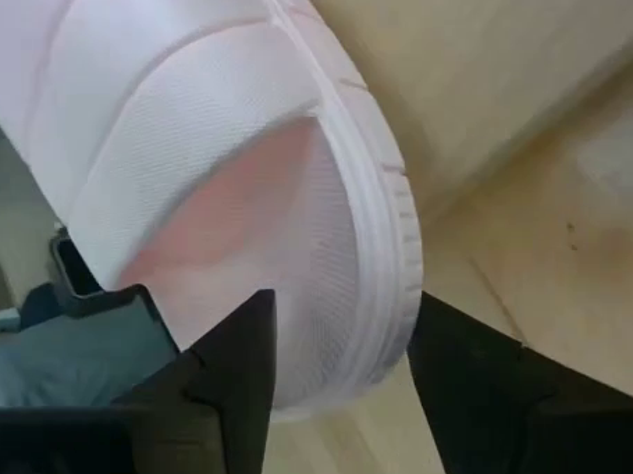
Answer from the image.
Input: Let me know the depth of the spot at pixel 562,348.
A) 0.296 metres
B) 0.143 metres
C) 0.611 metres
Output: B
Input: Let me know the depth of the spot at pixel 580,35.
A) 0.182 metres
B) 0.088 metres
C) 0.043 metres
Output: B
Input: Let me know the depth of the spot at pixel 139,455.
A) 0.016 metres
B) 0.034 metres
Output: B
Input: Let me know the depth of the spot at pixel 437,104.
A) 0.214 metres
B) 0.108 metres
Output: B
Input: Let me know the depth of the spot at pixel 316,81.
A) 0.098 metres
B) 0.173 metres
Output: A
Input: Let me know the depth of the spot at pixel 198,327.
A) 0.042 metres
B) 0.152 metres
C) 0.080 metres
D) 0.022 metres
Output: B
